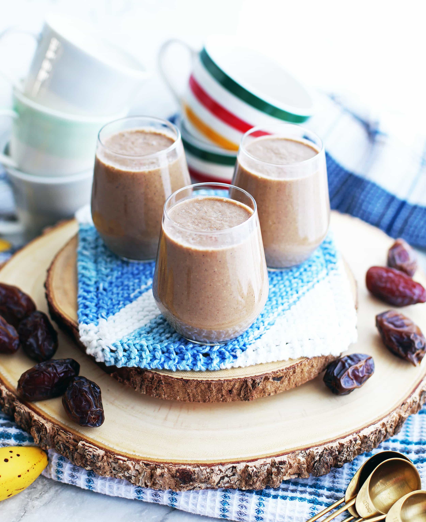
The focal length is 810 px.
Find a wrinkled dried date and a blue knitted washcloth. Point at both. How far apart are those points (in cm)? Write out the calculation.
Wrinkled dried date: at (47, 379), depth ~ 51.5 cm
Blue knitted washcloth: at (158, 346), depth ~ 51.9 cm
Offset in the image plane ~ 7.4 cm
Depth offset = 51.9 - 51.5 = 0.4 cm
Distance = sqrt(offset in the image plane**2 + depth offset**2) = sqrt(7.4**2 + 0.4**2) = 7.4 cm
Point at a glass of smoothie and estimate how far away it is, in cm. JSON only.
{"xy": [210, 263], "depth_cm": 48.8}
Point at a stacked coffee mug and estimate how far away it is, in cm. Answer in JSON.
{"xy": [230, 103], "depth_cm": 66.9}
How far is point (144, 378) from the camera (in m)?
0.514
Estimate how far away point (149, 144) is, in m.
0.582
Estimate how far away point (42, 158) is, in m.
0.660
